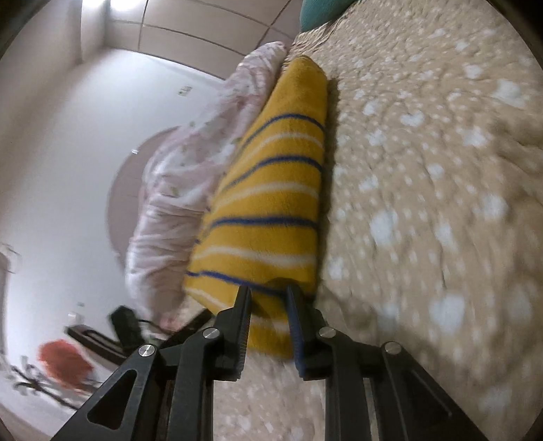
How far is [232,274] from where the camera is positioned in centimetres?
13.3

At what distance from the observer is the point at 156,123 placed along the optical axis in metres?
1.616

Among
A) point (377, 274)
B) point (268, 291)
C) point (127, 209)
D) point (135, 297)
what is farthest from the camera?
point (127, 209)

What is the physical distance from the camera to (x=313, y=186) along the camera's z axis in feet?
0.452

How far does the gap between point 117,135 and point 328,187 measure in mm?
2019

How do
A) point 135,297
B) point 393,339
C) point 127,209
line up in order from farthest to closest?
point 127,209 > point 135,297 > point 393,339

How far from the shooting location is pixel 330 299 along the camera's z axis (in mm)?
103

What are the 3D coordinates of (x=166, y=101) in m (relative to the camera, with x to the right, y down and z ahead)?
(-1.020, -1.192, 1.699)

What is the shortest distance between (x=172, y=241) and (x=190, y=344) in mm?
683

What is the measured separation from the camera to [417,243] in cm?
7.1

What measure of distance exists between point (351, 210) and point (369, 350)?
76 mm

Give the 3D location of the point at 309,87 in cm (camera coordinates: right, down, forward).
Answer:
(3.6, -12.8, 17.5)

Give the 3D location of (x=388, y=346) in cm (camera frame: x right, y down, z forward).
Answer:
(4.2, 4.4, 5.8)

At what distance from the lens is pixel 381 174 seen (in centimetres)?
10.2

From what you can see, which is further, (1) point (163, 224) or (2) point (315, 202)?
(1) point (163, 224)

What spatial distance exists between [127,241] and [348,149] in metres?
1.606

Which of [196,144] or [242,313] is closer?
[242,313]

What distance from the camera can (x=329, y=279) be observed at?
0.362ft

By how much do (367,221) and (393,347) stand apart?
0.063 m

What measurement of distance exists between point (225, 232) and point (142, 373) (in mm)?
116

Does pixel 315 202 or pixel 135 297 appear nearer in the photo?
pixel 315 202

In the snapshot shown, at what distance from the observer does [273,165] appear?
5.64 inches

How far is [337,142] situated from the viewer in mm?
156
